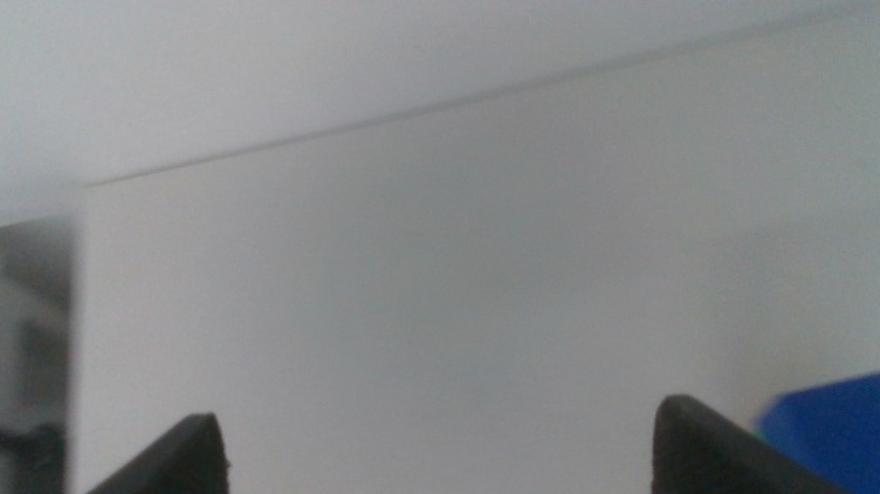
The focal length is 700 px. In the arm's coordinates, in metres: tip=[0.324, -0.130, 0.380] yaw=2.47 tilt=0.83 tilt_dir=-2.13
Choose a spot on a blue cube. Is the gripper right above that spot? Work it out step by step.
Blue cube: pixel (838, 425)
Going straight down, the gripper lands: below the image
Error right in the image ~ 0.157 m
Error up in the image ~ 0.055 m
Image right, in the arm's axes = (cos(yaw), sin(yaw)) = (cos(2.47), sin(2.47)) = (-0.783, 0.622)
Image up, in the arm's axes = (-sin(yaw), cos(yaw)) = (-0.622, -0.783)
Move = error right * image right + error up * image up = 0.157 * (-0.783, 0.622) + 0.055 * (-0.622, -0.783) = (-0.157, 0.055) m
Goal = tip + move = (0.324, -0.130) + (-0.157, 0.055) = (0.167, -0.075) m
Length of the move = sqrt((-0.157)**2 + 0.055**2) = 0.166 m
Lined up (within 0.02 m)? 0.166 >= 0.02, so no
